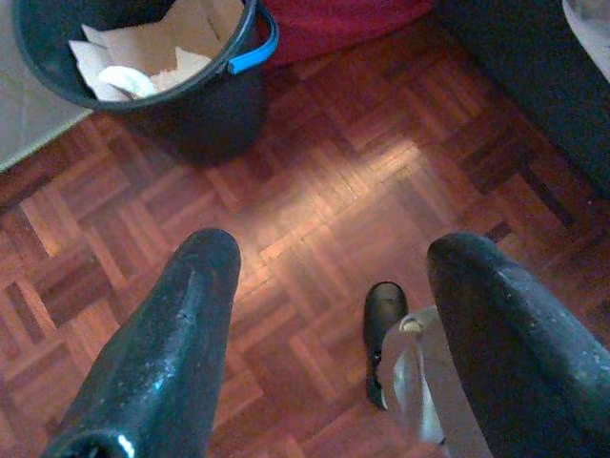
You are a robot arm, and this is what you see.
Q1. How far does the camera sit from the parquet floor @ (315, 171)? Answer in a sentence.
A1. As far as I can tell, the parquet floor @ (315, 171) is 68.3 centimetres from the camera.

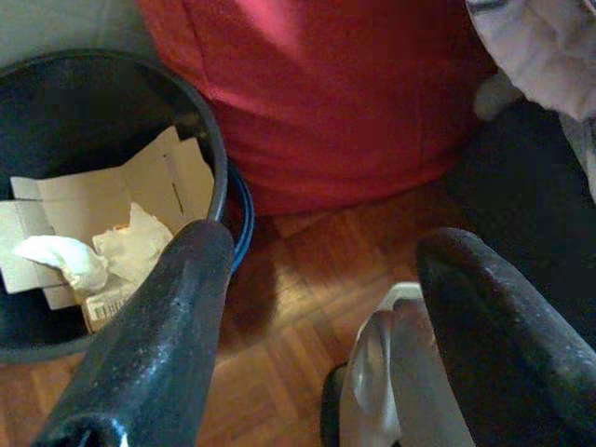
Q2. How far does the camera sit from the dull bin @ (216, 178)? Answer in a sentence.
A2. As far as I can tell, the dull bin @ (216, 178) is 31.2 centimetres from the camera.

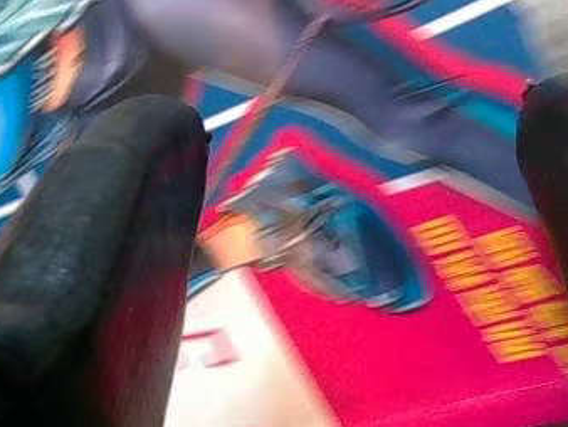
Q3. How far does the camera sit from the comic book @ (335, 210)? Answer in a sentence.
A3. As far as I can tell, the comic book @ (335, 210) is 12.2 centimetres from the camera.

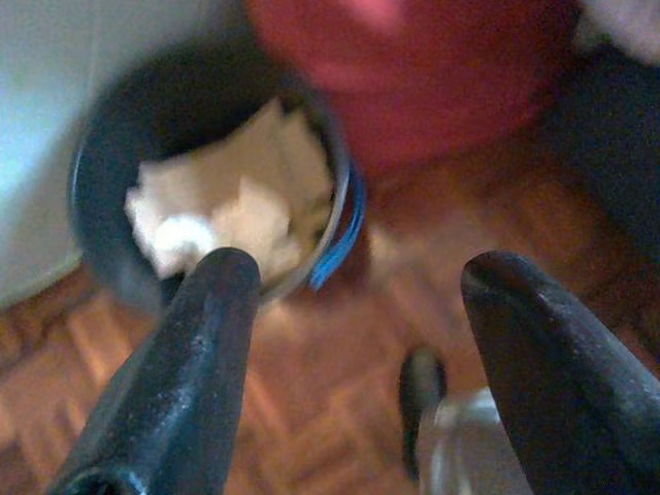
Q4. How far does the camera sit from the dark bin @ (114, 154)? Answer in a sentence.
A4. As far as I can tell, the dark bin @ (114, 154) is 48.6 centimetres from the camera.

